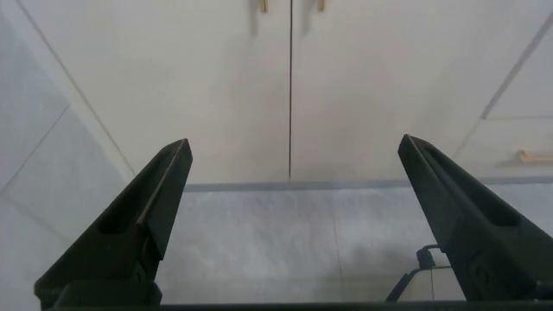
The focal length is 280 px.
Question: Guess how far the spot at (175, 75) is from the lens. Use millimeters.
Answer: about 539 millimeters

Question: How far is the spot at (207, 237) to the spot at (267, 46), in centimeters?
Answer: about 60 centimeters

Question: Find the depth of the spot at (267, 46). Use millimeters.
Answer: about 495 millimeters

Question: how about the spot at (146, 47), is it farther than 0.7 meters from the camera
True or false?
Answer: false

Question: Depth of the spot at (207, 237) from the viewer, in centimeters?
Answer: about 86 centimeters

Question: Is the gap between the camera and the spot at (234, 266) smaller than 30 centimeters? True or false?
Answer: false

